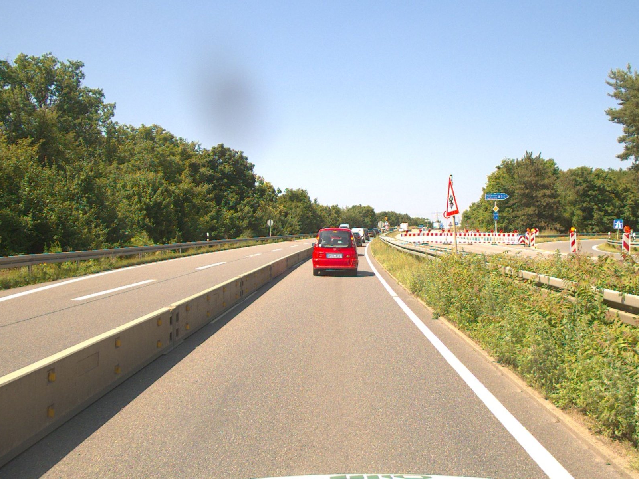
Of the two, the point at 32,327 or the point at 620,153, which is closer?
the point at 32,327

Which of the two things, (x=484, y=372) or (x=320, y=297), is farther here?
(x=320, y=297)

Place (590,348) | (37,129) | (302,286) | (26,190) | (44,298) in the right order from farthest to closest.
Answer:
(37,129)
(26,190)
(302,286)
(44,298)
(590,348)

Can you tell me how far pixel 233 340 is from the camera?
9118 millimetres

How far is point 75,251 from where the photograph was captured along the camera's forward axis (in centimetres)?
2724

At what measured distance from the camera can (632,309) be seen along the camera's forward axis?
6360 mm

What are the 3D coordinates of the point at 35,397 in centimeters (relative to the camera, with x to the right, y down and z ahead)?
(-199, 106, 462)

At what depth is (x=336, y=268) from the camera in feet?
73.3

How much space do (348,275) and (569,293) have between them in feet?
54.0

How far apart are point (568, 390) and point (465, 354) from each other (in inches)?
98.4

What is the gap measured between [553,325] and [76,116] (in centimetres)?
6529

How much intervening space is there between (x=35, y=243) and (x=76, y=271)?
4.86m

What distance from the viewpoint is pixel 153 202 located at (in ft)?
152

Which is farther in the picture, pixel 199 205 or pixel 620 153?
pixel 199 205

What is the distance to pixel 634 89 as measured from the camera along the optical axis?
147 ft

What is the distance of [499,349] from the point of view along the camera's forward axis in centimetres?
766

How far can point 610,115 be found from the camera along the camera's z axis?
44.8 meters

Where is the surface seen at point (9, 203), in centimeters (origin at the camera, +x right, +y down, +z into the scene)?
(-1150, -127, 2443)

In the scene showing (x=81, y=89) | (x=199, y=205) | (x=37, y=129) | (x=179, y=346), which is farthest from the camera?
(x=199, y=205)

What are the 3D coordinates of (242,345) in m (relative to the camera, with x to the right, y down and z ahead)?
(-1.03, 1.35, 8.64)

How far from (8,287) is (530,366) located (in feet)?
49.1

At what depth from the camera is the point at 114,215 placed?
126 ft

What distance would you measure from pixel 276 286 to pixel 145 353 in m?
11.1
